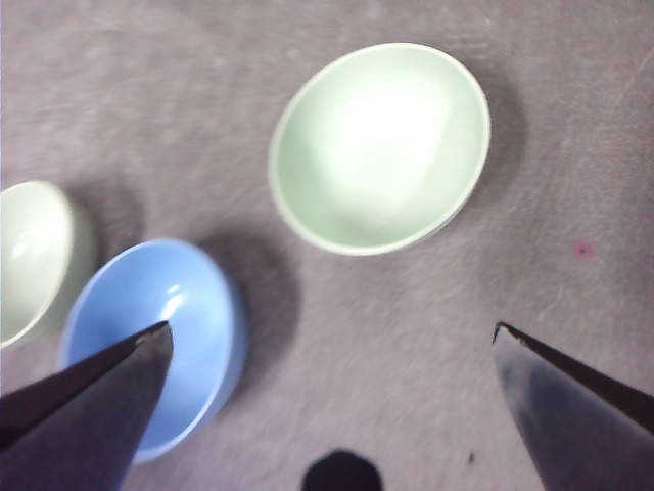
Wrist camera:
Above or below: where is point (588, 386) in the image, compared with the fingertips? below
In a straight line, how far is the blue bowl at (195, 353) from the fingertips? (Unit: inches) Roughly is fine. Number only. 10
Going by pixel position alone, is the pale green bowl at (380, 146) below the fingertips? no
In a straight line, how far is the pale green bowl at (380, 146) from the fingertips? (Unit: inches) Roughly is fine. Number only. 9
